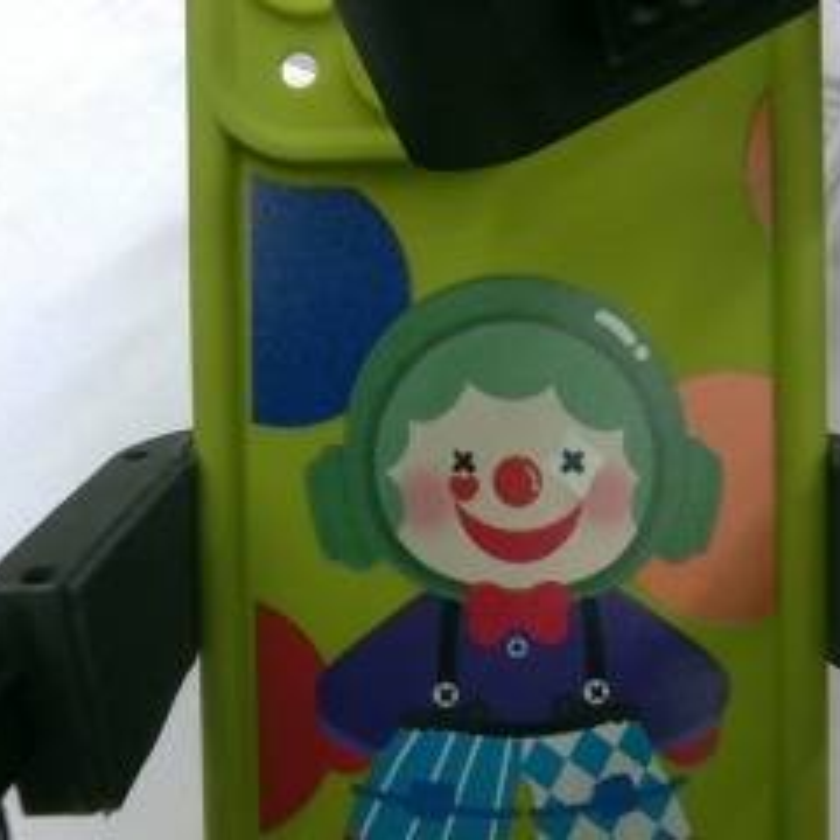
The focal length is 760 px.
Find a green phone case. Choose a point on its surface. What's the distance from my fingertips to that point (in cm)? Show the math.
Where the fingertips would meet: at (506, 470), depth ≈ 11.4 cm
Green phone case: at (509, 341), depth ≈ 8.2 cm
Forward = object depth - fingertip depth = 8.2 - 11.4 = -3.2 cm
Right of the fingertips ≈ -0.2 cm
Down from the fingertips ≈ -1.6 cm
Straight-line distance = √(forward² + right² + down²) = √((-3.2)² + (-0.2)² + (-1.6)²) = 3.6 cm
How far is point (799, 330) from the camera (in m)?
0.081
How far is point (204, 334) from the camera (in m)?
0.084
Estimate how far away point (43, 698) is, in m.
0.064
